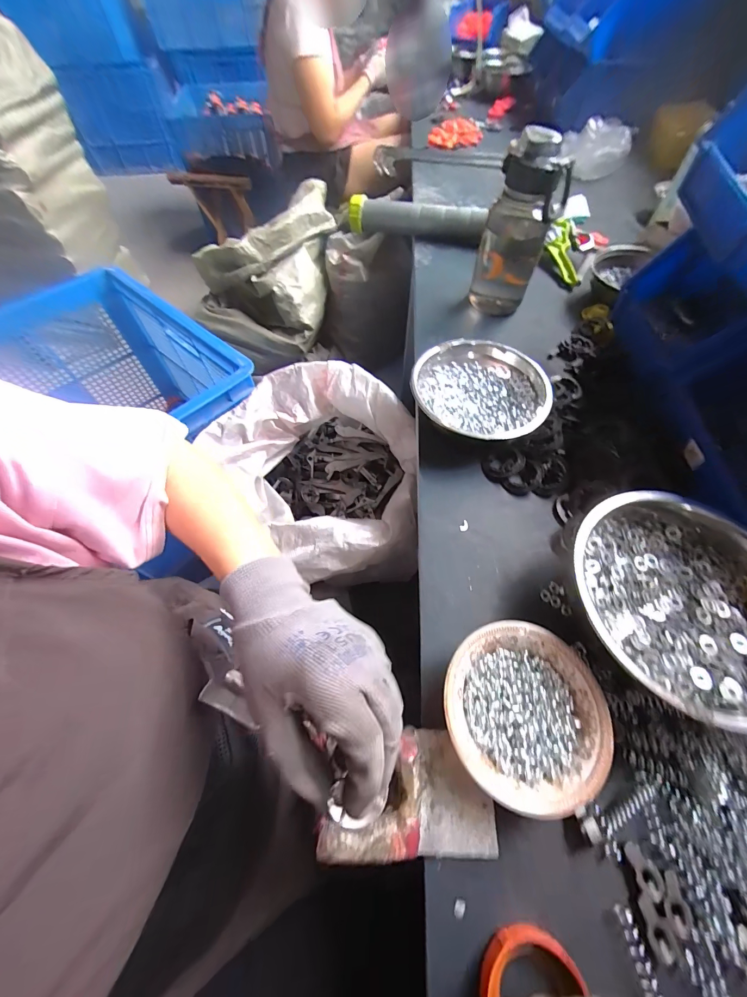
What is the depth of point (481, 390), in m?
0.436
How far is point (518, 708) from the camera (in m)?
0.264
